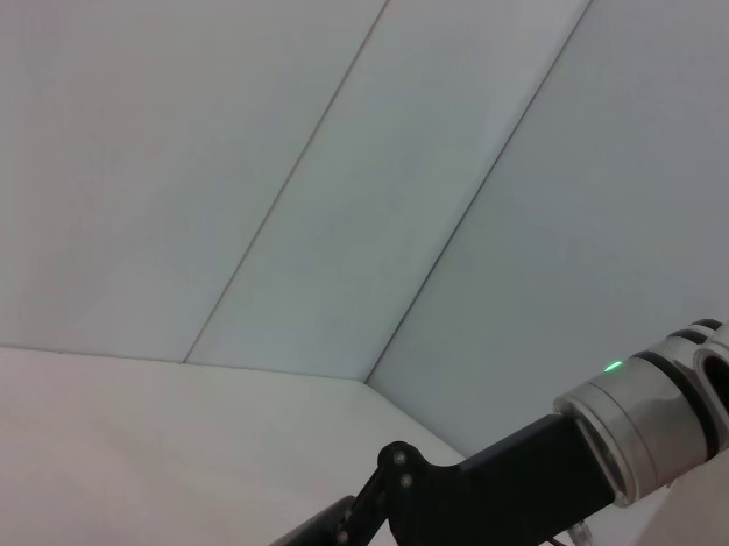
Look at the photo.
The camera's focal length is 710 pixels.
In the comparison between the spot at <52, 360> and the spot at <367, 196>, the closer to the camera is the spot at <52, 360>.
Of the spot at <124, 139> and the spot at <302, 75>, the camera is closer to the spot at <124, 139>.
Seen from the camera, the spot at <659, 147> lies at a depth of 869 millimeters.
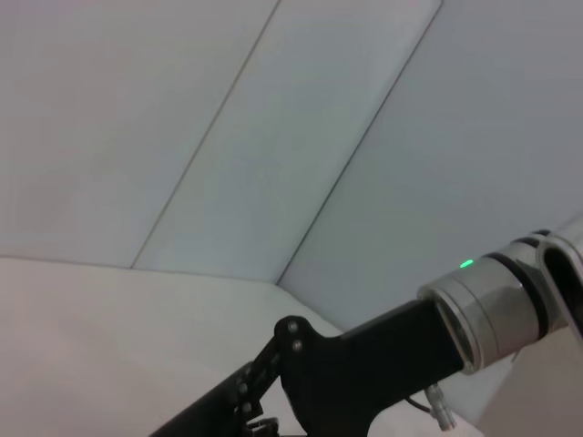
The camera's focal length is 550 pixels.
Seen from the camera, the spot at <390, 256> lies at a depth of 921 millimeters.
